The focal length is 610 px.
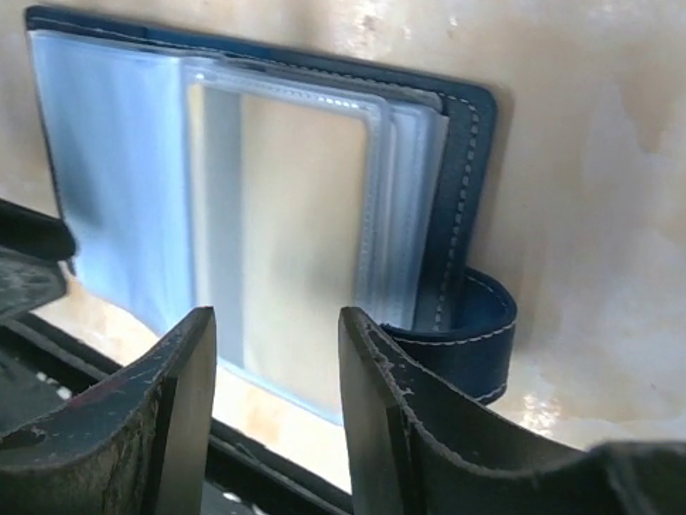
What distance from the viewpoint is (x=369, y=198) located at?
0.148 m

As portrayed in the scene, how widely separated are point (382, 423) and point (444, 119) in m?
0.072

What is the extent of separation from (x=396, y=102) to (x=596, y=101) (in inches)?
1.56

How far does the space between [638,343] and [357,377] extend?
63 millimetres

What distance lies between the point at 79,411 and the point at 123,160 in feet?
0.410

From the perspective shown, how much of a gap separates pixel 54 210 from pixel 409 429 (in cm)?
20.4

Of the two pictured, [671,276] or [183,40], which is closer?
[671,276]

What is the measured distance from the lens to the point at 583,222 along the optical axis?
0.130 metres

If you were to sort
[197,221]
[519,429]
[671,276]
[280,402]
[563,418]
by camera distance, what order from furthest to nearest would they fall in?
[280,402]
[197,221]
[563,418]
[671,276]
[519,429]

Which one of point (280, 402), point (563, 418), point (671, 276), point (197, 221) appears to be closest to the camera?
point (671, 276)

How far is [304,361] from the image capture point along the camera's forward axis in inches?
7.15

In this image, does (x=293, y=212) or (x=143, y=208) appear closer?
(x=293, y=212)

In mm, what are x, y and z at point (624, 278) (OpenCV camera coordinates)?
(57, 4, 130)

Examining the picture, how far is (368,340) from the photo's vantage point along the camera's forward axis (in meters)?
0.117

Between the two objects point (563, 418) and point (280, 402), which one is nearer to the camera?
point (563, 418)

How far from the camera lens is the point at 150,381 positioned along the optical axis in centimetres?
9.3

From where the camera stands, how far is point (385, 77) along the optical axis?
138 mm

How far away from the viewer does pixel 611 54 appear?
0.115 meters

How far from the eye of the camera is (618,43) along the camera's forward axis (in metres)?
0.113

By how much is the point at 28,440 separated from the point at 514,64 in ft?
0.354

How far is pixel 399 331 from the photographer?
14.2 centimetres

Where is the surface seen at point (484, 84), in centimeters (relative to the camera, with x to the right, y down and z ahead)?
(2.9, -3.6, 12.9)

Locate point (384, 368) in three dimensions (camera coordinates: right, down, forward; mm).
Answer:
(6, 18, 102)
